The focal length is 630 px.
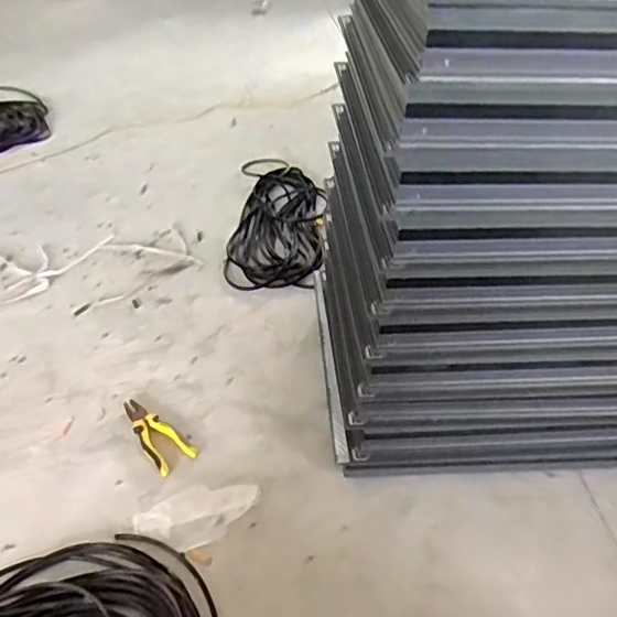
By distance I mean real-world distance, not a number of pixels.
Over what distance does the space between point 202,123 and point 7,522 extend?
1.484 m

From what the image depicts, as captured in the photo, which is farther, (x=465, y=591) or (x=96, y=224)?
(x=96, y=224)

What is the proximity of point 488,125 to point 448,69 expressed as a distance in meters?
0.099

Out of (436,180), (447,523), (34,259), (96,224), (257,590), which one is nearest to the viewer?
(436,180)

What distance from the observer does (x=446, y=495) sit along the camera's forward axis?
1107mm

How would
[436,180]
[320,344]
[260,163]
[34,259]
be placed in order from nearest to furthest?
[436,180] → [320,344] → [34,259] → [260,163]

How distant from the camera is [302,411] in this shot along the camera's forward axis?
4.042 feet

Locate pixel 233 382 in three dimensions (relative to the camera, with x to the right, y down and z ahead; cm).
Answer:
(-15.3, 15.1, 127.7)

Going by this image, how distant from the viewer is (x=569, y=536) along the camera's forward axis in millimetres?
1041

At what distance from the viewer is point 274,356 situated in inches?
53.39

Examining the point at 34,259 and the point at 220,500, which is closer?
the point at 220,500

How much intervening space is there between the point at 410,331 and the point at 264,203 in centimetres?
97.0

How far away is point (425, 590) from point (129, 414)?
60.4 centimetres

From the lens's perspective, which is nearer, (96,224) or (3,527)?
(3,527)

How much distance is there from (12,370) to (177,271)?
43.4 cm

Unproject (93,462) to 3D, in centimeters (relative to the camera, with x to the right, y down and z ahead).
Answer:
(-37.6, 26.9, 110.2)

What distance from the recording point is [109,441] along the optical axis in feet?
3.726

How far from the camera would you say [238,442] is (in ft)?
3.845

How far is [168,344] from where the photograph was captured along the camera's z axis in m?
1.362

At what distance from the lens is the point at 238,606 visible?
3.092 feet

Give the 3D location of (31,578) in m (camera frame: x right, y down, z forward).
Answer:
(-0.410, 0.400, 0.932)

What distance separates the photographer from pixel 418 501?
43.30 inches

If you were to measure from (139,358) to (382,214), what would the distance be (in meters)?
0.752
